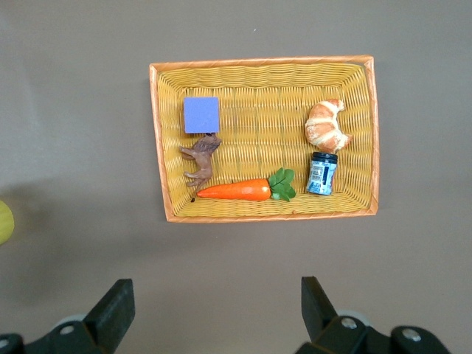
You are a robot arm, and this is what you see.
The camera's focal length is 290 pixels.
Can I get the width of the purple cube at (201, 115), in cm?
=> Maybe 6.0 cm.
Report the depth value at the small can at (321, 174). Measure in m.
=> It's roughly 0.530 m from the lens.
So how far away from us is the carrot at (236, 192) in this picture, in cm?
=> That's 55.4 cm.
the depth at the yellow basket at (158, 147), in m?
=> I'd estimate 0.497 m.
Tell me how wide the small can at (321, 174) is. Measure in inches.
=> Somewhere near 1.6 in.
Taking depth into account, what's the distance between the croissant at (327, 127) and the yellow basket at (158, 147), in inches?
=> Roughly 11.9 in in a straight line.
